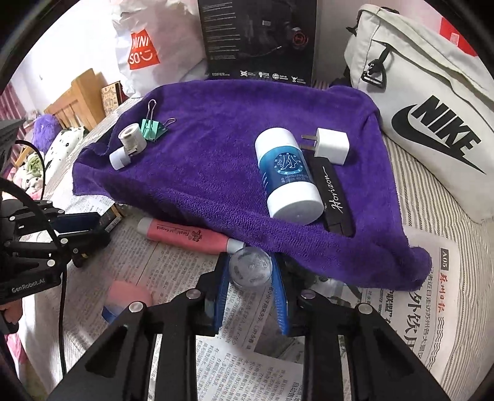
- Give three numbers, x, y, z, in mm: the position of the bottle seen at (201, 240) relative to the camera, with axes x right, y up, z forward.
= (-34, -21, 126)
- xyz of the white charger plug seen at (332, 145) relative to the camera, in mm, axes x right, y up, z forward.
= (70, 56, 148)
